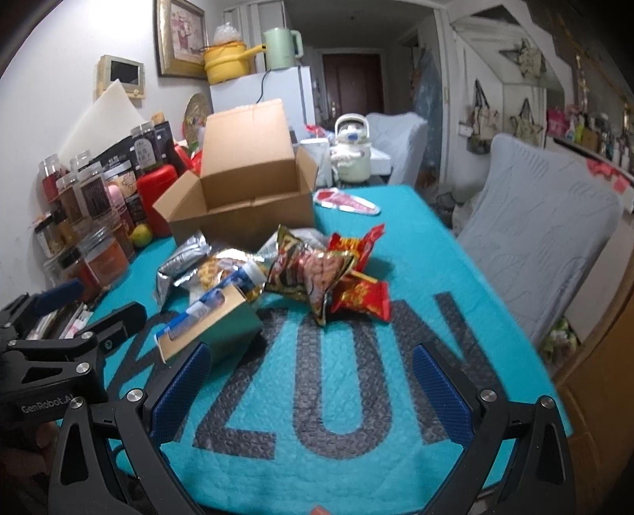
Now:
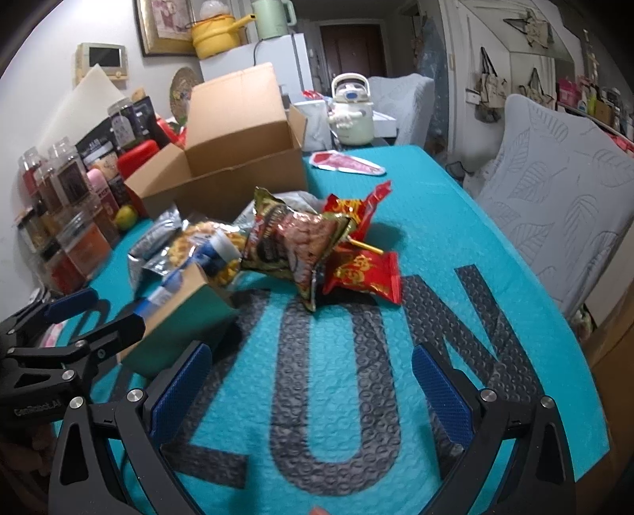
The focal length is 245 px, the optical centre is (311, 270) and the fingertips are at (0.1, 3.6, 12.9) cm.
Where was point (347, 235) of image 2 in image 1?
[351, 269]
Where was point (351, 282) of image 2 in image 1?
[352, 304]
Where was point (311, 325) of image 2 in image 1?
[321, 336]
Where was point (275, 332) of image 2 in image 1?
[294, 340]
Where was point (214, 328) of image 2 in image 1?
[244, 337]
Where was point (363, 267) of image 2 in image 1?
[362, 293]
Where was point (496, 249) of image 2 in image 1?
[468, 279]
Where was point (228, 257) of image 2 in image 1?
[257, 281]
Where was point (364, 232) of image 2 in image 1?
[363, 265]
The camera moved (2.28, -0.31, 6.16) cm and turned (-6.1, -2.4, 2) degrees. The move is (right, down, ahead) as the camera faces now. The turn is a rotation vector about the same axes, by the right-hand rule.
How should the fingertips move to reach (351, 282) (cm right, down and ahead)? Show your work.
In image 1: (352, 304)
Lens distortion: small
Without the rotation = (352, 304) rotated by (6.1, 2.4, -2) degrees = (363, 276)
Parallax in x = 363 − 351 = 12 px
Pixels from centre = 363 − 311 = 52 px
Depth = (focal length × move right − pixels from centre × move ahead) / parallax = (245 × 2.28 − 52 × 6.16) / 12 = (558.6 − 320.32) / 12 = 238.28 / 12 = 19.9 cm
Right of the camera = (x − centre x) × depth / focal length = (351 − 311) × 19.9 / 245 = 3.2 cm
Down from the camera = (y − centre y) × depth / focal length = (282 − 270) × 19.9 / 245 = 1.0 cm
From the fingertips = (right, down, depth) − fingertips = (3.2, 1.0, 19.9) − (0.1, 3.6, 12.9) = (3.1, -2.6, 7.0) cm
Is that point where the fingertips would close? no
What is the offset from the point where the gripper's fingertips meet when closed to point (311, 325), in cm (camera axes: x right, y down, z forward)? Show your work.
In image 1: (321, 336)
Lens distortion: small
Without the rotation = (321, 336) rotated by (6.1, 2.4, -2) degrees = (333, 308)
Parallax in x = 333 − 311 = 22 px
Pixels from centre = 333 − 311 = 22 px
Depth = (focal length × move right − pixels from centre × move ahead) / parallax = (245 × 2.28 − 22 × 6.16) / 22 = (558.6 − 135.52) / 22 = 423.08 / 22 = 19.2 cm
Right of the camera = (x − centre x) × depth / focal length = (311 − 311) × 19.2 / 245 = 0.0 cm
Down from the camera = (y − centre y) × depth / focal length = (325 − 270) × 19.2 / 245 = 4.3 cm
From the fingertips = (right, down, depth) − fingertips = (0.0, 4.3, 19.2) − (0.1, 3.6, 12.9) = (-0.1, 0.7, 6.3) cm
Is that point where the fingertips would close? no
